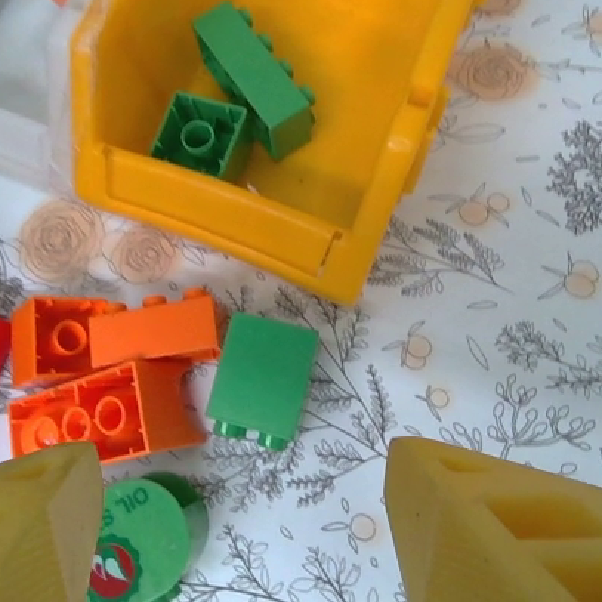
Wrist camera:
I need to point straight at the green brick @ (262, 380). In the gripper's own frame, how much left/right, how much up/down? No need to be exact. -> right by 1 cm, then down by 5 cm
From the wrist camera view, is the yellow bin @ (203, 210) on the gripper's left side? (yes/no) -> yes
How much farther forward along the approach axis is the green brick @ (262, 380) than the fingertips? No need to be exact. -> 9 cm
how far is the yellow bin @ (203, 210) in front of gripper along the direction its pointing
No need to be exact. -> 13 cm
